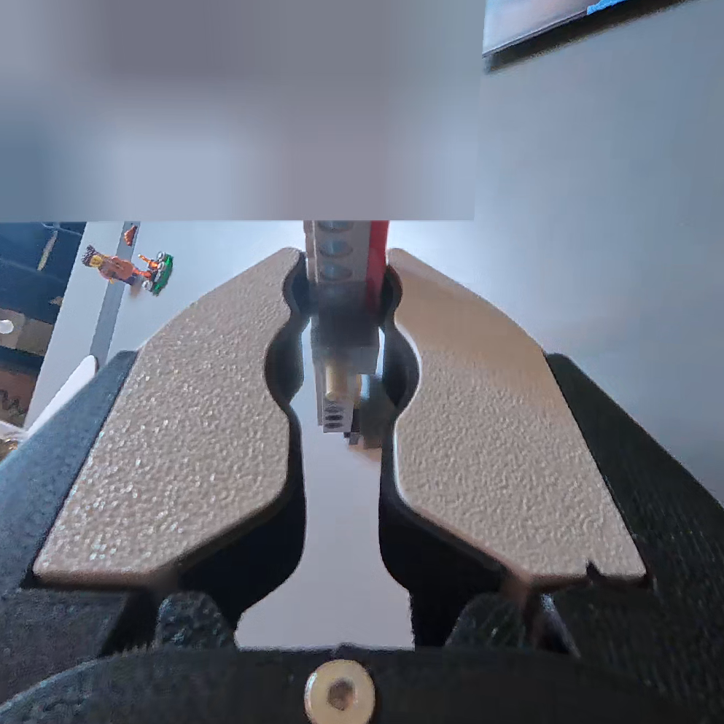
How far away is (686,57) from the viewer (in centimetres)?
16.7

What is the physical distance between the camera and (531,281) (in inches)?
7.38

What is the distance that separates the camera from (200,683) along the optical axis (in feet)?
0.177

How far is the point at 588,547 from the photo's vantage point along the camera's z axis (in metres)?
0.070

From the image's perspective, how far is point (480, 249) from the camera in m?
0.206

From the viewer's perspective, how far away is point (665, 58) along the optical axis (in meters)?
0.172

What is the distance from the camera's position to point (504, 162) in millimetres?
210

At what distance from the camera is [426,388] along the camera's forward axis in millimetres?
90

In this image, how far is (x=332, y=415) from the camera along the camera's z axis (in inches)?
6.35
